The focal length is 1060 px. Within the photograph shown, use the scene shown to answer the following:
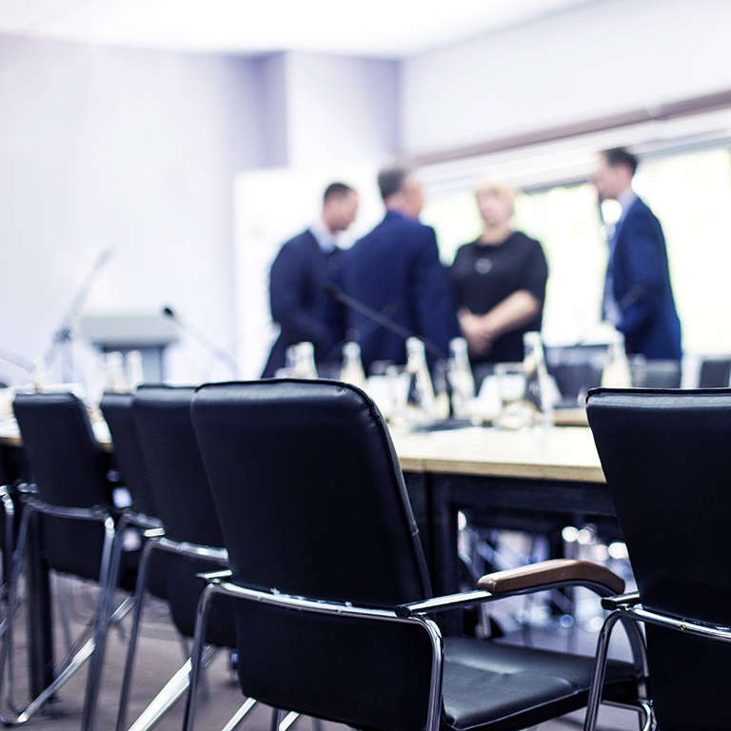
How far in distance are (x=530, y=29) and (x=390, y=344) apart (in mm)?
3018

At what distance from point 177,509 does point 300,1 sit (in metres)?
5.05

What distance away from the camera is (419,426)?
2.85 meters

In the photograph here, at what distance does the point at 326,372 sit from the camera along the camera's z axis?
163 inches

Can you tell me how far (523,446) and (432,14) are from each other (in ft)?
17.2

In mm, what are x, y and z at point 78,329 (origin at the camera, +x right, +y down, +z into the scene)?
(-1519, -189, 5598)

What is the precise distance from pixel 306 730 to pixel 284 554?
1.36 m

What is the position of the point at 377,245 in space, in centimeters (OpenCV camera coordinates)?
(6, -57, 499)

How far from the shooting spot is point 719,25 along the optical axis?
236 inches

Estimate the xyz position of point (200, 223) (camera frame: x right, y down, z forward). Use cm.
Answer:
(-119, -103, 764)

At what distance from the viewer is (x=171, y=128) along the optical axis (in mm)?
7508

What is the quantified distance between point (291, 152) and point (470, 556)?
14.4 feet

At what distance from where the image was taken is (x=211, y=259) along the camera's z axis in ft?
25.3

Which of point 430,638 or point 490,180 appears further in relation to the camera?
point 490,180

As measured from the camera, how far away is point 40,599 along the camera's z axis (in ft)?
10.2

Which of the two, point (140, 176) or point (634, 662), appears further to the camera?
point (140, 176)

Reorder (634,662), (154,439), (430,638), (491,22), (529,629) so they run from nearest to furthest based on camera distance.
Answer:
(430,638), (634,662), (154,439), (529,629), (491,22)

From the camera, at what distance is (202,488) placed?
202 cm

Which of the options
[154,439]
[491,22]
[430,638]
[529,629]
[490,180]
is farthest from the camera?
[491,22]

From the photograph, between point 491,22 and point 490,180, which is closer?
point 490,180

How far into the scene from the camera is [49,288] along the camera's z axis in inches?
275

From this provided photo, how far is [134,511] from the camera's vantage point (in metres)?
2.51

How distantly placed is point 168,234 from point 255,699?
608 centimetres
